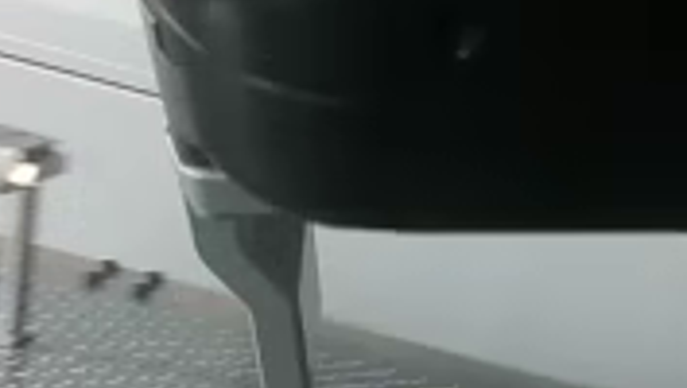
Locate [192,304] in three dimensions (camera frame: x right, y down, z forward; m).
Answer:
(-0.095, 0.069, 0.742)

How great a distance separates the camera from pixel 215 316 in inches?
28.76

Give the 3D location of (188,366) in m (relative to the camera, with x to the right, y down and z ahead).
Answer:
(-0.085, 0.095, 0.647)

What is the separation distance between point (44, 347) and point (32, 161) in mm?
120

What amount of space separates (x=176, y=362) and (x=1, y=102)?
676 millimetres

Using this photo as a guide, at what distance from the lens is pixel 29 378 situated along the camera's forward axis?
0.591 metres

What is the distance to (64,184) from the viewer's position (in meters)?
1.256

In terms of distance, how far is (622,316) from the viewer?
3.847ft

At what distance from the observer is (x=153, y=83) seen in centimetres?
123.2

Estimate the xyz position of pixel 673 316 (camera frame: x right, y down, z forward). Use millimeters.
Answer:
(332, 121, 1163)

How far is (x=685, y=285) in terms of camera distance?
45.65 inches

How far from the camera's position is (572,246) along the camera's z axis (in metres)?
1.176

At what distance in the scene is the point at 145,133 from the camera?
1230 mm

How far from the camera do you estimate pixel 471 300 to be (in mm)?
1201
